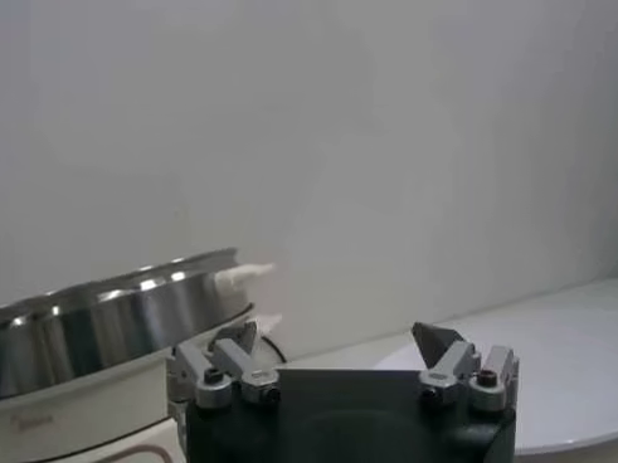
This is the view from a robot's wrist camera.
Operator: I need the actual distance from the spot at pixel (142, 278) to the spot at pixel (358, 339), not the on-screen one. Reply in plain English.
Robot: ~48.2 centimeters
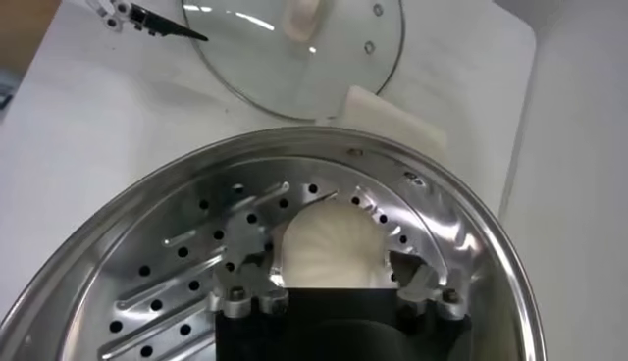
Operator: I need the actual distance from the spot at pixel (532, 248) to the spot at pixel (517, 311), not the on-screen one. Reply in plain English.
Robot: ~26.9 centimeters
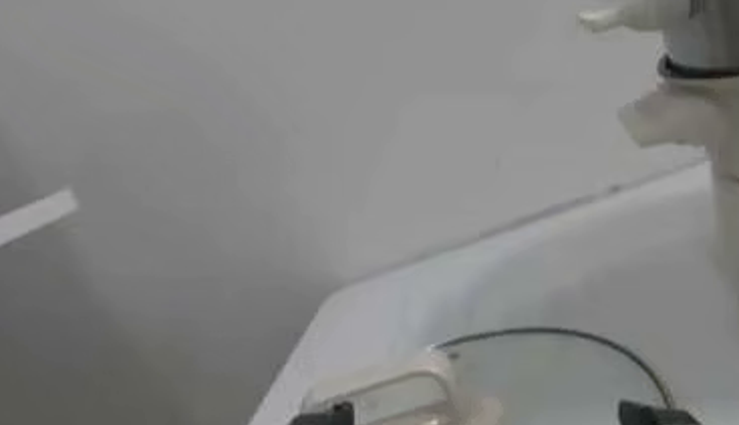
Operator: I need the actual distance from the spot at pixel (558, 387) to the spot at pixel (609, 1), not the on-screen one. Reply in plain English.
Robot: ~21.4 centimeters
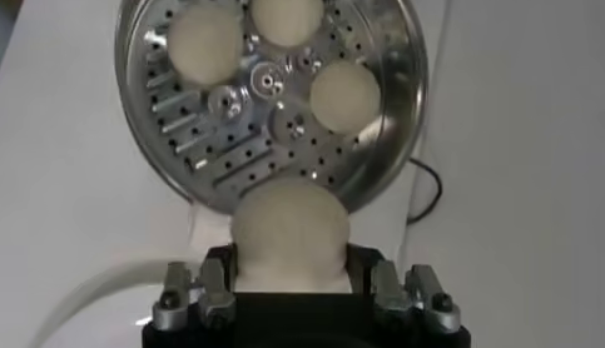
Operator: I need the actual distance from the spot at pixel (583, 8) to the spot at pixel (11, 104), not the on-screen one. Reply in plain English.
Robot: ~78.2 centimeters
